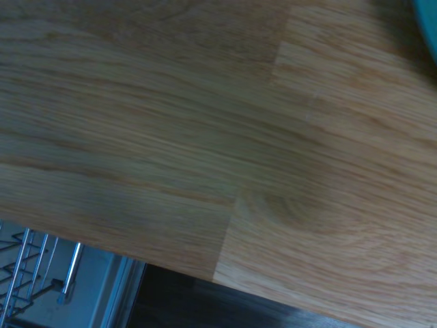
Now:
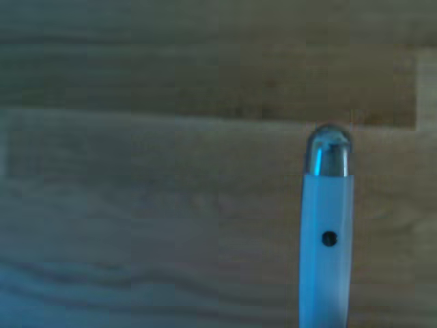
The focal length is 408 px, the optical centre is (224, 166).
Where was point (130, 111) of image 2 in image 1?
out of view
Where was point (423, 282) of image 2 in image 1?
out of view
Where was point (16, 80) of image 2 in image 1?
out of view
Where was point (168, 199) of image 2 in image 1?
out of view
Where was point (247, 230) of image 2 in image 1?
out of view
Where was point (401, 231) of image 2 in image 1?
out of view
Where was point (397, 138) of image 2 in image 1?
out of view
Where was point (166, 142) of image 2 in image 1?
out of view
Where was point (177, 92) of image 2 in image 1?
out of view
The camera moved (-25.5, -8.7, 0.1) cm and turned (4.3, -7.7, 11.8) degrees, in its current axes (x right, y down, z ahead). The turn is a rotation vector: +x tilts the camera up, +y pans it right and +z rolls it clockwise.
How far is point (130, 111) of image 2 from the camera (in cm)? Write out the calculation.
Same point in image 1: out of view, so can't triangulate
Depth ≈ 25.9 cm
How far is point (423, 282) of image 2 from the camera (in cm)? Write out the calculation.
Same point in image 1: out of view, so can't triangulate
Depth ≈ 22.6 cm
